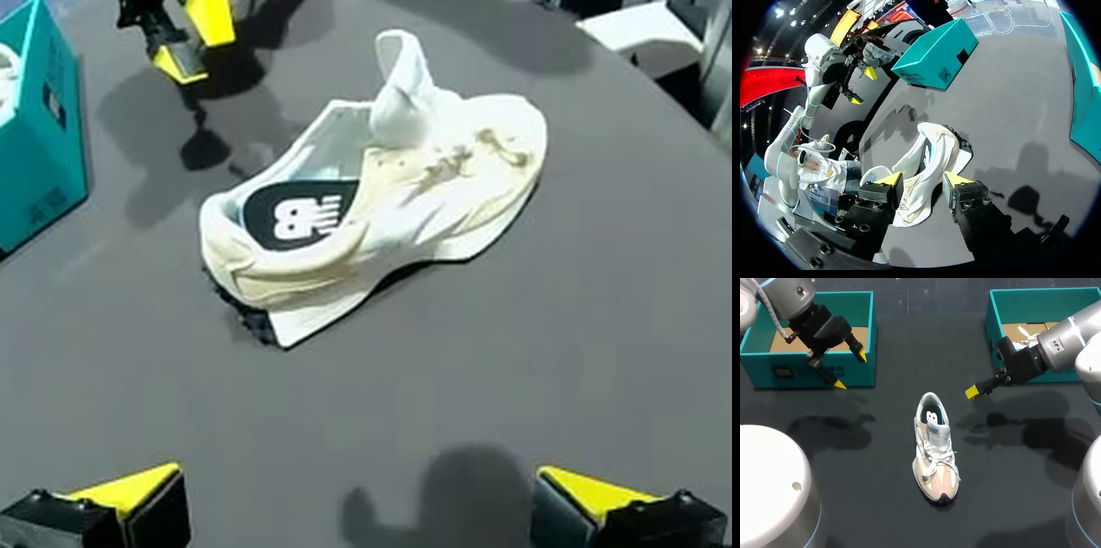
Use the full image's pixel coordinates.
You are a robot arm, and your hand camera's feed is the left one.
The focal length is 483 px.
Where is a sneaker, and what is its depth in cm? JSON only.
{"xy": [378, 194], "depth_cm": 28.5}
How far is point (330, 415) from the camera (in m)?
0.327
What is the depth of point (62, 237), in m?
0.423
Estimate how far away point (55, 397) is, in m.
0.348
